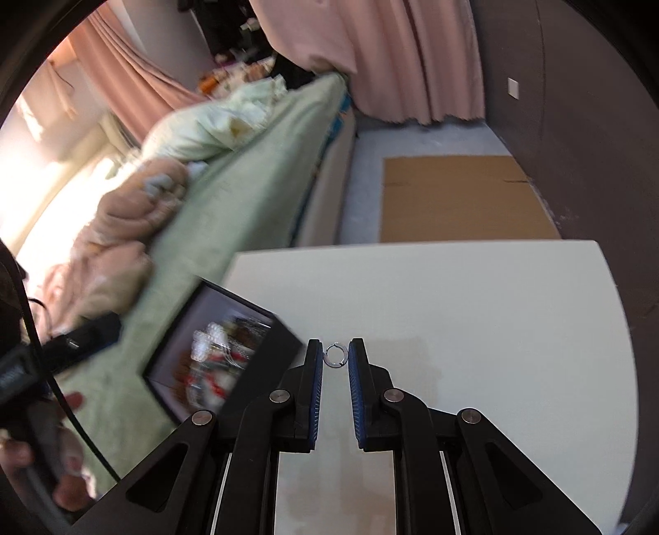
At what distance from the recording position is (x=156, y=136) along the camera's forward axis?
111.0cm

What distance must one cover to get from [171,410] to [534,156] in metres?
1.24

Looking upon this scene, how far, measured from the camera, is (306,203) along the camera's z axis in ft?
2.06

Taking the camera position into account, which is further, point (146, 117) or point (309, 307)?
point (146, 117)

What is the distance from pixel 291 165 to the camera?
50.5 cm

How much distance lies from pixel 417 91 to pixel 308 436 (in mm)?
1501

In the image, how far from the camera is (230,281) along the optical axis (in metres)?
0.29

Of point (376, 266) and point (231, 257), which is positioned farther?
point (231, 257)

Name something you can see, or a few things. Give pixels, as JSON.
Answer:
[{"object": "small silver ring", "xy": [336, 356]}]

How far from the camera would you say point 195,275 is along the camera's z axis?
1.061 ft

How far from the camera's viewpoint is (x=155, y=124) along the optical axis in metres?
1.32

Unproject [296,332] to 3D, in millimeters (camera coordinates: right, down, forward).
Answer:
(-33, 45, 227)

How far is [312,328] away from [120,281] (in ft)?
1.14

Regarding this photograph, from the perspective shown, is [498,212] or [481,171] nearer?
[498,212]

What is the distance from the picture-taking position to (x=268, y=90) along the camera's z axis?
789 mm

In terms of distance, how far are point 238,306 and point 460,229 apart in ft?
2.55

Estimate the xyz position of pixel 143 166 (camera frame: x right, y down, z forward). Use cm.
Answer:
(-55.6, -34.2, 53.0)

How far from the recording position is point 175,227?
1.442 ft
